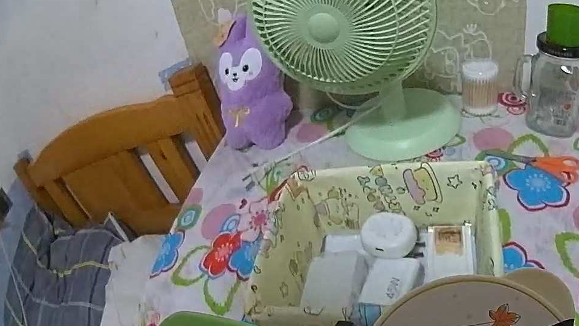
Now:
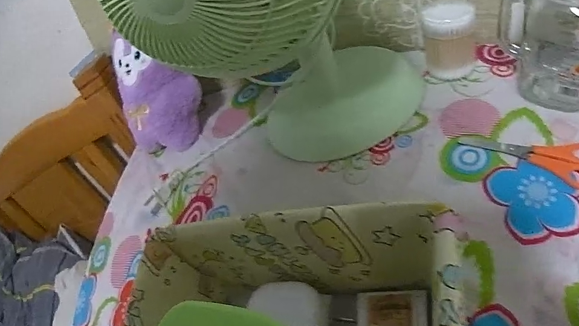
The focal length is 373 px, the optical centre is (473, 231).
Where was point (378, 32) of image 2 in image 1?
[427, 79]
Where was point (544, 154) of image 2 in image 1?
[543, 161]
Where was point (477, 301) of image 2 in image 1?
[500, 240]
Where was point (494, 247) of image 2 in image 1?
[510, 212]
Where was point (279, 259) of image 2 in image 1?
[383, 196]
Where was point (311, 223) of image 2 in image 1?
[413, 170]
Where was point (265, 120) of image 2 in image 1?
[343, 132]
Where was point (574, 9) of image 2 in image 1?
[563, 67]
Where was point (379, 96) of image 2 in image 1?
[432, 121]
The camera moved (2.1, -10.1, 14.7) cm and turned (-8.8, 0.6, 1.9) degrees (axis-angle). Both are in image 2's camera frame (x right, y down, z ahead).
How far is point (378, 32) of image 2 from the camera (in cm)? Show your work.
Match in image 1: (427, 79)
Lens distortion: too large to triangulate
Estimated depth ≈ 39.8 cm
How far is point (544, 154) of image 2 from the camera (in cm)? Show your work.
Match in image 1: (543, 161)
Lens distortion: small
Without the rotation = (543, 161) rotated by (8.8, -0.6, -1.9) degrees = (538, 97)
Disparity in y = 97 - 154 = -57 px
Pixels from centre = 97 - 231 = -134 px
Depth = (focal length · move down - pixels from centre · move ahead) / disparity = (373 · (-10.1) - (-134) · 14.7) / (-57) = (-3767.3 - (-1969.8)) / (-57) = -1797.5 / (-57) = 31.5 cm
